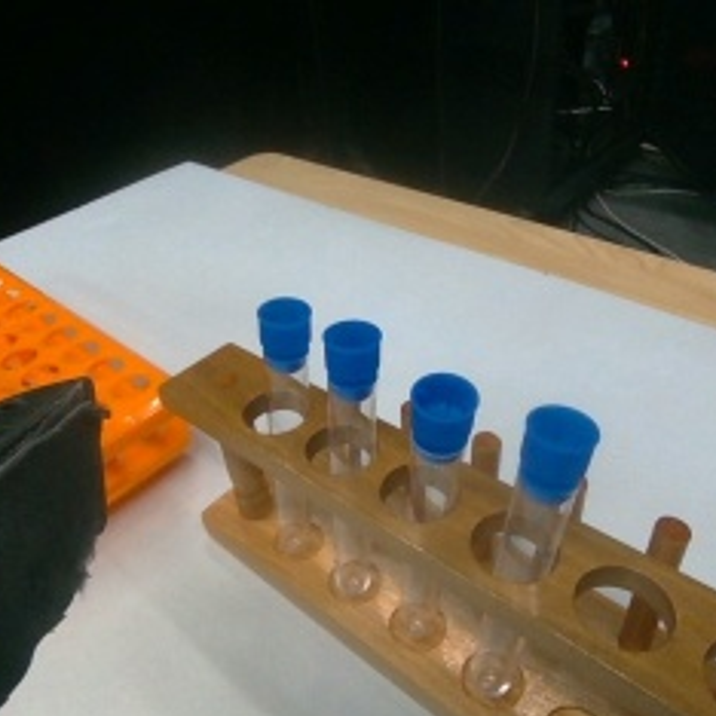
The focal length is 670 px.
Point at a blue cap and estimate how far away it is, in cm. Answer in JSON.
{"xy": [561, 436], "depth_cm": 15.0}
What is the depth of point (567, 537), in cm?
17.2
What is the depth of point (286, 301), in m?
0.20
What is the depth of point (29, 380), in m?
0.32
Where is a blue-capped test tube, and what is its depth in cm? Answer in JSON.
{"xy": [283, 313], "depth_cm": 19.8}
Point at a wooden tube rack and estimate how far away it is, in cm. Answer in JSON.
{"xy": [616, 680], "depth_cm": 14.5}
